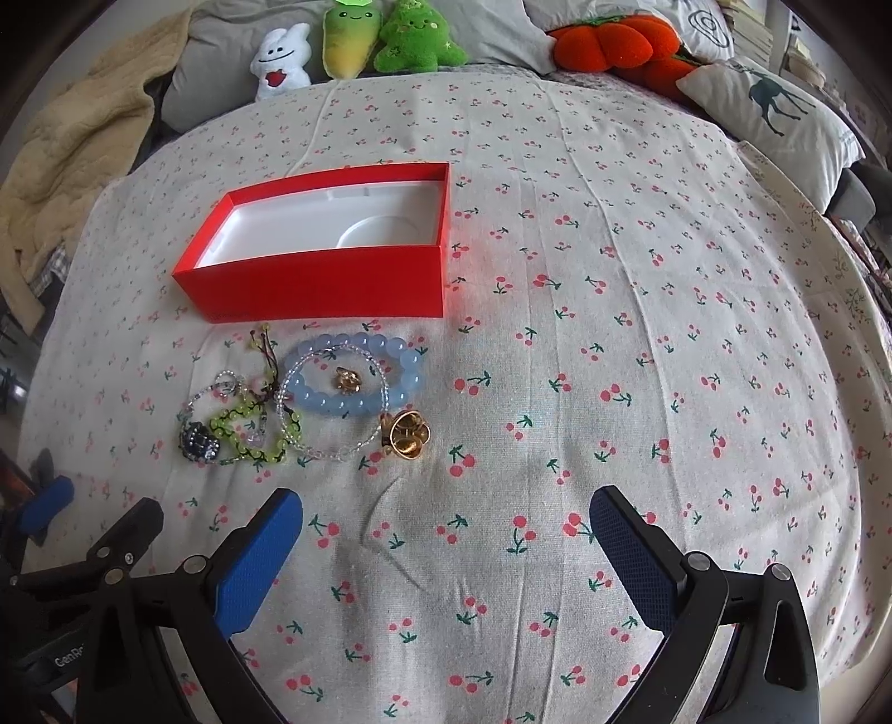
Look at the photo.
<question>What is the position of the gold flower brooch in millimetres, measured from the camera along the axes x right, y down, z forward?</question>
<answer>-20, 21, 169</answer>
